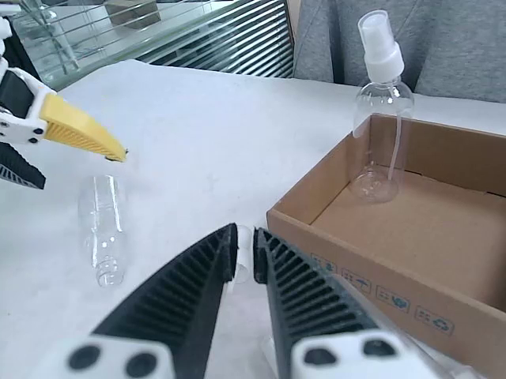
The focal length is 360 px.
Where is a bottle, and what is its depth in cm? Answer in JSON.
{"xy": [376, 161], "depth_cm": 30.2}
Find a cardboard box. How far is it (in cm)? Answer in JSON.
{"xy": [424, 253], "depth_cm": 26.1}
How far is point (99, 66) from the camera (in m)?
0.697
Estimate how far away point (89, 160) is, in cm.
41.6
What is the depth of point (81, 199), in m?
0.357
